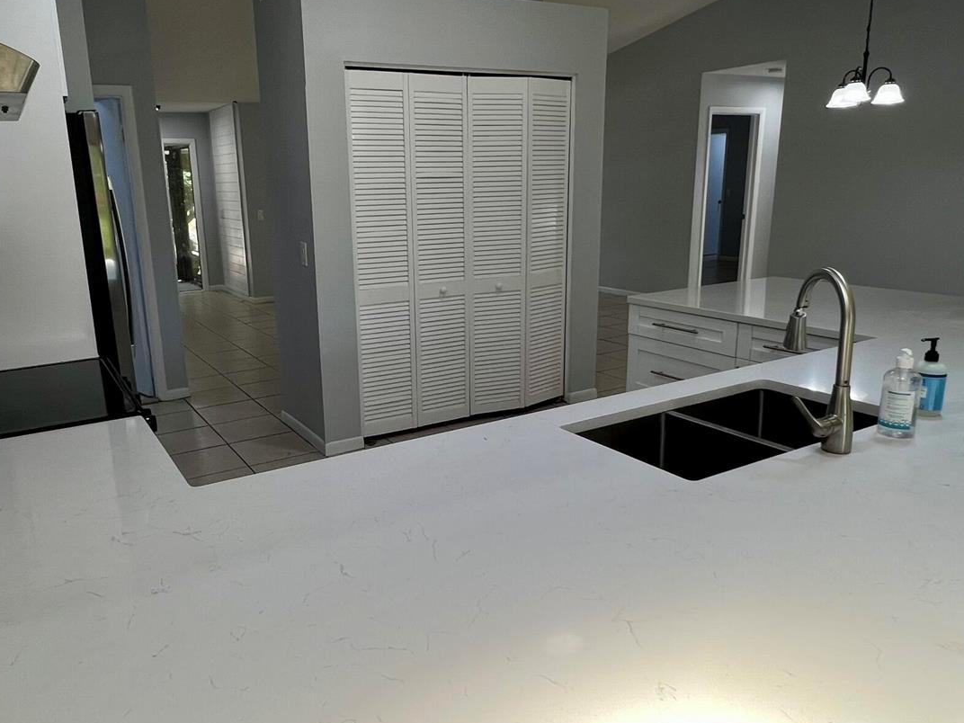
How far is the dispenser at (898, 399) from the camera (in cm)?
154.7
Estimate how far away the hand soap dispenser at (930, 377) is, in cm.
167.5
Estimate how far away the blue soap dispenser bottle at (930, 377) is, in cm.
167.5
